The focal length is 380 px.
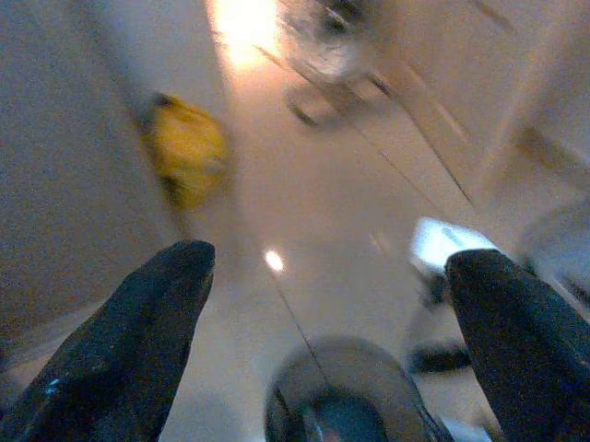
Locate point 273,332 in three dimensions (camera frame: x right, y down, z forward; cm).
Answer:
(-6.2, 26.6, 90.7)

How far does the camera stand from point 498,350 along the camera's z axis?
78 millimetres

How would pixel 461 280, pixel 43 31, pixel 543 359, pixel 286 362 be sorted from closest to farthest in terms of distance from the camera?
1. pixel 543 359
2. pixel 461 280
3. pixel 43 31
4. pixel 286 362

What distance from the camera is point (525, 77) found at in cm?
88.7

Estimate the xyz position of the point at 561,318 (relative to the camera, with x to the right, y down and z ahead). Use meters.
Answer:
(0.046, 0.017, 0.066)

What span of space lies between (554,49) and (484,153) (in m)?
0.293

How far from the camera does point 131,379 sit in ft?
0.207

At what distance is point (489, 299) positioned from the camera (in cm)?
8.1

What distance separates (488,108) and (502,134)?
87mm

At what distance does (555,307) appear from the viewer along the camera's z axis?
6.9 centimetres

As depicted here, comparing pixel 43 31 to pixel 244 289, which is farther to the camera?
pixel 244 289

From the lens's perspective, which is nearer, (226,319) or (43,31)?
(43,31)

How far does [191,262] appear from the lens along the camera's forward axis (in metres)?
0.090

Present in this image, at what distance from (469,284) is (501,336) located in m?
0.016

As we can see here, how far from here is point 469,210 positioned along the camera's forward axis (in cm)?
108.0

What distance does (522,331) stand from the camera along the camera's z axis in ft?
0.229

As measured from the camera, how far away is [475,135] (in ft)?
3.548

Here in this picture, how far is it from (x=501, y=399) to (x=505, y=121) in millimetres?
1048

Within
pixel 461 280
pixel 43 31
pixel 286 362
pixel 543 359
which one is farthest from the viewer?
pixel 286 362

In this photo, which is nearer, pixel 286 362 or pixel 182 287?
pixel 182 287

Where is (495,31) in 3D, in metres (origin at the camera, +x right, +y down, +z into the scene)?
(0.486, -0.472, 0.934)

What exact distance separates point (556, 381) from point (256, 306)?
3.009ft

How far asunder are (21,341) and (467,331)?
1.129 meters
